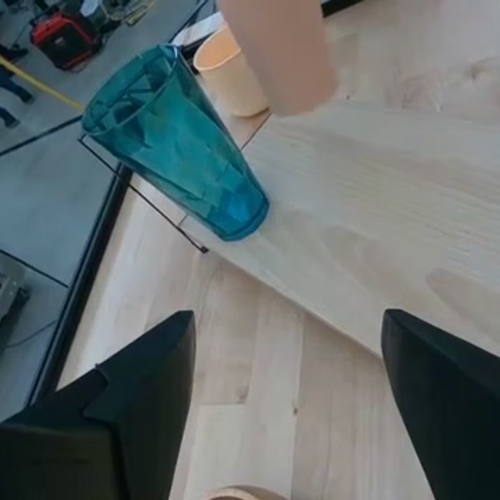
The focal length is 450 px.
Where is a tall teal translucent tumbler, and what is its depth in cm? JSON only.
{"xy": [152, 120], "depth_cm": 29.8}
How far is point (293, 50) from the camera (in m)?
0.332
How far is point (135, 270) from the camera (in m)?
0.538
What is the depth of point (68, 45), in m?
3.753
